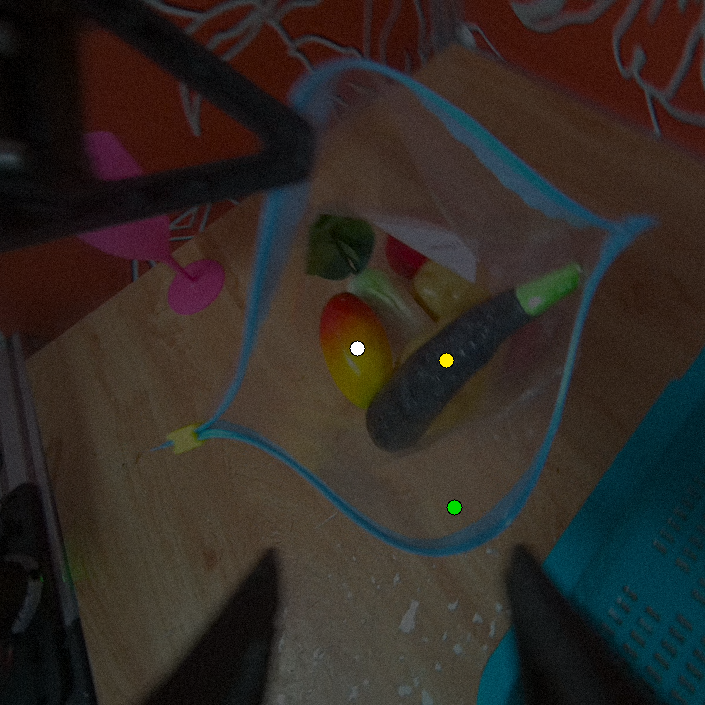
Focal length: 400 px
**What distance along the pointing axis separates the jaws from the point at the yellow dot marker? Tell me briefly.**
Still 11 cm.

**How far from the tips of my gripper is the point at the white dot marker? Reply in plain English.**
About 18 cm from the point at the white dot marker.

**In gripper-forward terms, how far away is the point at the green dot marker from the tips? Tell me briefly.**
Around 16 cm forward.

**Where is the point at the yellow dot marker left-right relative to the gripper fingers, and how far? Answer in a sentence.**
That's 3 cm to the right.

